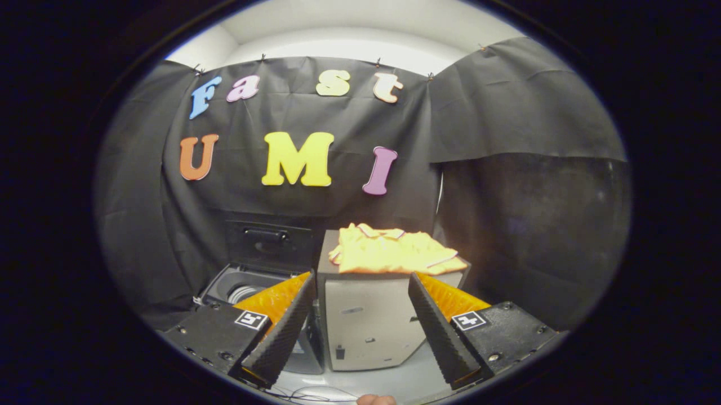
Tell me: the surface at (501, 181) or the pale boxy cabinet near (369, 320), which is nearer the camera?
=> The pale boxy cabinet near (369, 320).
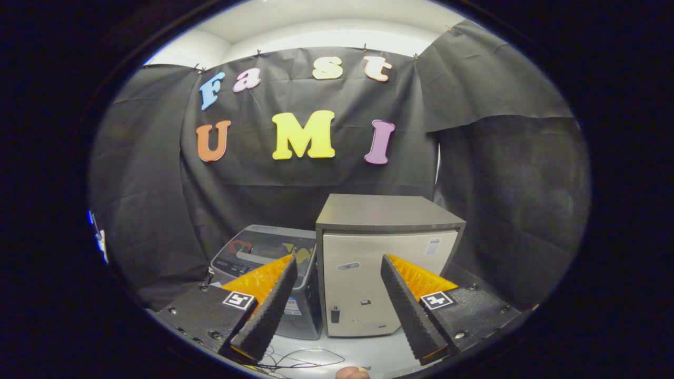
Tell me: the small grey top-loading washing machine near (263, 252) or the surface at (199, 207), which is nearer the camera?
=> The small grey top-loading washing machine near (263, 252).
